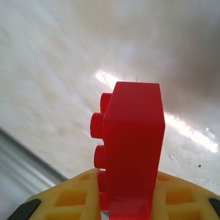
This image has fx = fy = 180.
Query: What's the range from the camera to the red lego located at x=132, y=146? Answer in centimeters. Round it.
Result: About 6 cm
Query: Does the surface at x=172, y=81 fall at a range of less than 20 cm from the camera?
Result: Yes
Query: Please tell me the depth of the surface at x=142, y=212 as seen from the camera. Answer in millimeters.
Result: About 74 mm
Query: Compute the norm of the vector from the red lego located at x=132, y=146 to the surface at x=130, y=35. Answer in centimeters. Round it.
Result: About 10 cm
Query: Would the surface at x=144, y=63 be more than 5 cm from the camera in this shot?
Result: Yes
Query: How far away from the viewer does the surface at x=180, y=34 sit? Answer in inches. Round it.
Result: About 4 in
